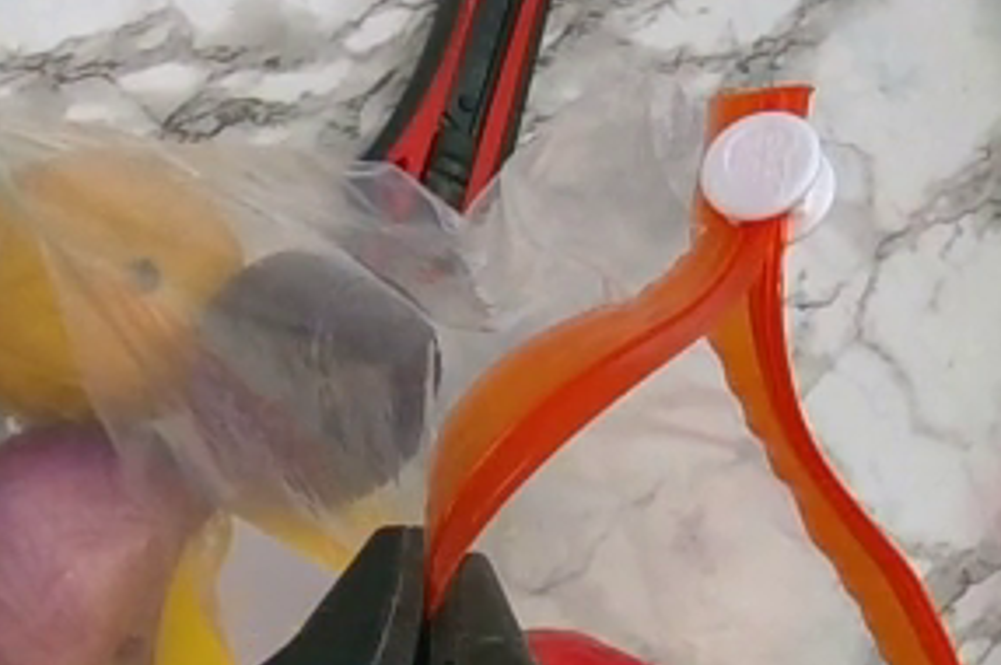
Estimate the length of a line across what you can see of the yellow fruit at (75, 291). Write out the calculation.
True size ≈ 6.4 cm
Edge pixels: (14, 410), (144, 158)
Size in the image = √((144 − 14)² + (410 − 158)²) = 284 px
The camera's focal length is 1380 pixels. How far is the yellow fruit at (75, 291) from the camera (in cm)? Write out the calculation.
Depth = focal length × true size / size in the image = 1380 × 6.4 / 284 = 31.1 cm
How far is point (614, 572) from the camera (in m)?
0.407
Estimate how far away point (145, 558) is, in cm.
28.1
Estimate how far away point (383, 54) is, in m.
0.403
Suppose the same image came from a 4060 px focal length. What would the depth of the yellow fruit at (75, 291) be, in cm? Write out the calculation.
Depth = focal length × true size / size in the image = 4060 × 6.4 / 284 = 91.5 cm
